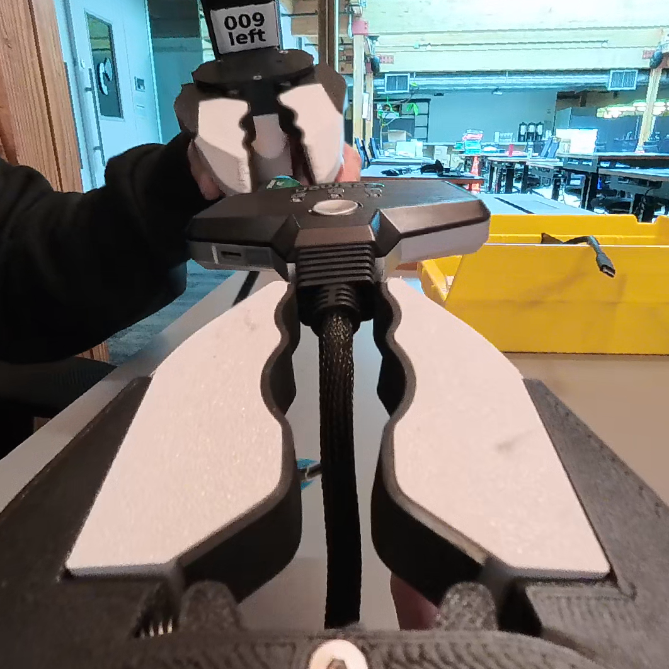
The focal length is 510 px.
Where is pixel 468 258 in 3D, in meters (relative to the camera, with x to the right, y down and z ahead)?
(0.112, -0.065, 0.422)

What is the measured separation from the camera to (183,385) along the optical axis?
9.2 centimetres

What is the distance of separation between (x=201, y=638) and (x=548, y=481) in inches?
2.00

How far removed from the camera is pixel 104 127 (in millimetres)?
4426

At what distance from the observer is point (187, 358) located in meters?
0.099

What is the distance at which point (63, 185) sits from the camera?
859mm

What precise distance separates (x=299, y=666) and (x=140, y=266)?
0.391 meters

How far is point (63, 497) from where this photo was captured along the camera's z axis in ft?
0.237

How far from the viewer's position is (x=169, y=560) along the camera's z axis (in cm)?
6.5

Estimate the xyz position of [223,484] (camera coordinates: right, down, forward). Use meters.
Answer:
(-0.016, 0.021, 0.074)

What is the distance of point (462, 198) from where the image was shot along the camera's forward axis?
164 millimetres

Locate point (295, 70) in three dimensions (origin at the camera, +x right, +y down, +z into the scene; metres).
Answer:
(-0.023, -0.153, 0.288)

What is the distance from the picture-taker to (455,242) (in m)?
0.161

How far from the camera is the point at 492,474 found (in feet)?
0.249
